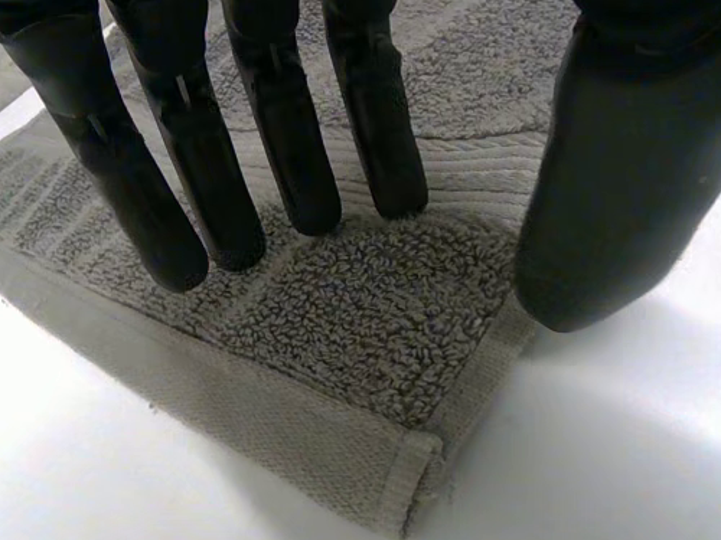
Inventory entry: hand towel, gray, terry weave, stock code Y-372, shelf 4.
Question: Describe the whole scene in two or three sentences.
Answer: A black robotic hand reaches down from the top of the view over a gray terry towel. The towel lies on a smooth white surface, with its hemmed corner pointing toward the bottom of the picture.

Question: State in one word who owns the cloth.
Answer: Unknown

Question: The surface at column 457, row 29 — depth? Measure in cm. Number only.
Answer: 20.3

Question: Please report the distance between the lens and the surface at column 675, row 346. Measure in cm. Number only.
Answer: 10.0

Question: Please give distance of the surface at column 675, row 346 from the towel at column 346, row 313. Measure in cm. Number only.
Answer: 7.0

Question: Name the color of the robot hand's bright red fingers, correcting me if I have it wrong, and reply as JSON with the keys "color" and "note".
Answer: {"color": "black", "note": "The fingers are black, not bright red."}

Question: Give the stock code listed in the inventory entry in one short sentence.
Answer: The stock code is Y-372.

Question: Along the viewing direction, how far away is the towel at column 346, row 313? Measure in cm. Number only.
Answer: 13.8

